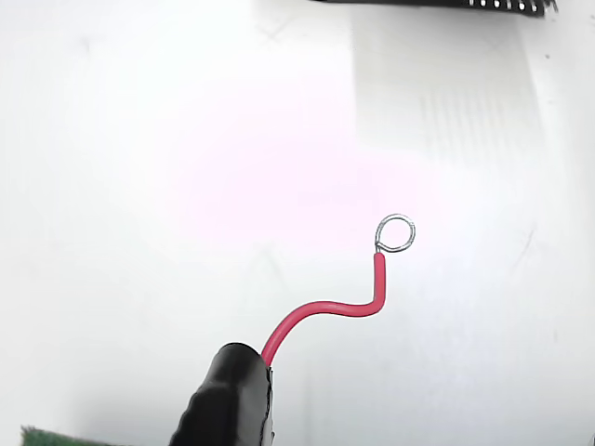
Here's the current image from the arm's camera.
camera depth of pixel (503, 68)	294 millimetres
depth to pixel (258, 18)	317 millimetres
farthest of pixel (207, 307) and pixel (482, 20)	Pixel (482, 20)
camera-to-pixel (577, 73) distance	292 millimetres
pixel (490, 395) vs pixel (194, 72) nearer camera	Pixel (490, 395)
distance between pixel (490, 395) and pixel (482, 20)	191 millimetres
